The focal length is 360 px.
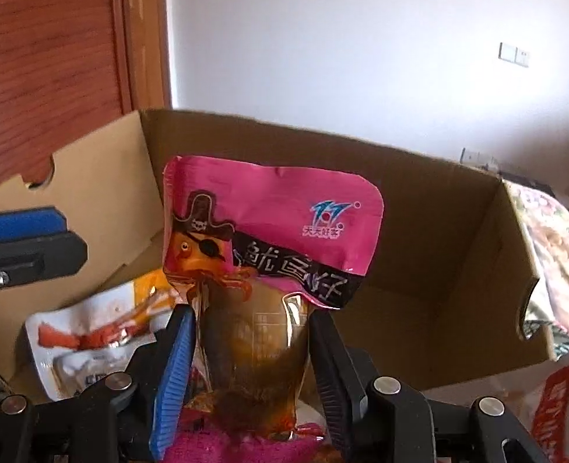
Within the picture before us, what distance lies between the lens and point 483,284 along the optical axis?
0.648ft

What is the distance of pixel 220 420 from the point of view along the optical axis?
101mm

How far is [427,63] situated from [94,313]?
5.918ft

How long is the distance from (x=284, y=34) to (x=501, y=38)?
3.722 feet

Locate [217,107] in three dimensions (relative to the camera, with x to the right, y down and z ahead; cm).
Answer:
(-40.4, -76.1, 208.2)

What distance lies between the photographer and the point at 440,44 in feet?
4.801

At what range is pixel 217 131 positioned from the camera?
0.897 ft

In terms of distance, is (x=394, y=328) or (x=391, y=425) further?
(x=394, y=328)

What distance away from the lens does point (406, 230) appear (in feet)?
0.849

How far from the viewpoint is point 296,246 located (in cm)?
11.4

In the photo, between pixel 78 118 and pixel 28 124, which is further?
pixel 78 118

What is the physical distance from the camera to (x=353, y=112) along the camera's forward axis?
183.1 centimetres

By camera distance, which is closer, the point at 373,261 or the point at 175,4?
the point at 373,261

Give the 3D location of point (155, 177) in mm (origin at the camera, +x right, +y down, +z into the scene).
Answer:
(-120, -51, 318)

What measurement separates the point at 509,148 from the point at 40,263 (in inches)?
79.76

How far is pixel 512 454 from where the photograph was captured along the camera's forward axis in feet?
0.177

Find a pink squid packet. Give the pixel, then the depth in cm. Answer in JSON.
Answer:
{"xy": [261, 255], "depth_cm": 11.4}

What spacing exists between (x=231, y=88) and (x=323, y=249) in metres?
2.073
